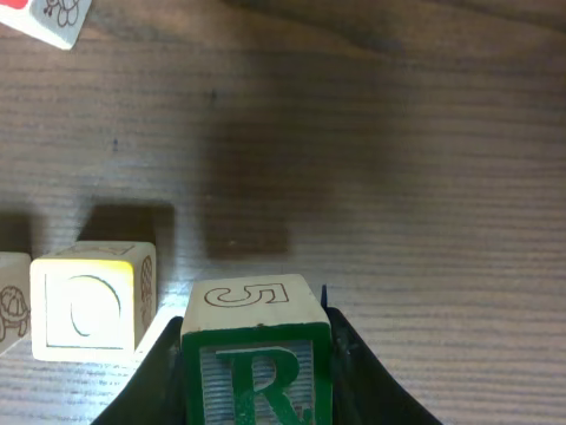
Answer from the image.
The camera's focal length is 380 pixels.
how far apart the spot at (324,39) and the spot at (438,91)
I need it in inches.
=> About 1.7 inches.
How far does the spot at (426,105) lie from the point of view of this shot? I need it in inches.
=> 5.6 inches or so.
Using depth, how far is the spot at (261,98) from the spot at (270,204)? I need it in inches.
=> About 1.5 inches.
Distance, the spot at (393,200) to the spot at (377,163)? I need it in inches.
=> I get 0.6 inches.
what depth is the spot at (324,39) at
I need it in inches.
=> 5.3 inches from the camera.
Where along the depth axis is the spot at (438,91), counting from the camera? I need it in inches.
=> About 5.6 inches.
Report the depth value at the spot at (261,98). I need it in inches.
=> Around 5.3 inches.
So how far away from us is the spot at (270,204) in this picture? I need it in inches.
=> Its depth is about 5.4 inches.
